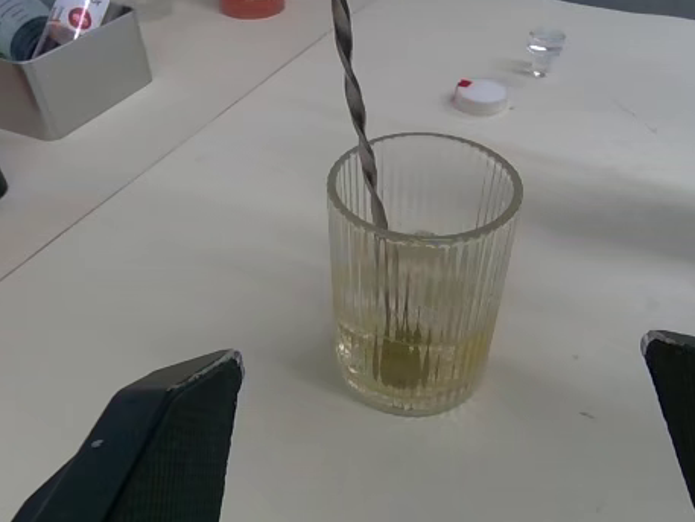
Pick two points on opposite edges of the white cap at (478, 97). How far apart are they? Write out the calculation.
Physical size ~ 3.9 cm
Edge pixels: (453, 97), (507, 97)
Apparent size = 507 - 453 = 54 px
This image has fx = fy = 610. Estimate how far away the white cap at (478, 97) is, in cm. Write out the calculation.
Depth = focal length * physical size / apparent size = 610 * 3.9 / 54 = 44.1 cm
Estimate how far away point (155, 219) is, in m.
0.34
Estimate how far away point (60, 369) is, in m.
0.26
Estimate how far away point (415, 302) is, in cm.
22.8
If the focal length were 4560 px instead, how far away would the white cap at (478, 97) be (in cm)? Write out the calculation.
Depth = focal length * physical size / apparent size = 4560 * 3.9 / 54 = 329.3 cm
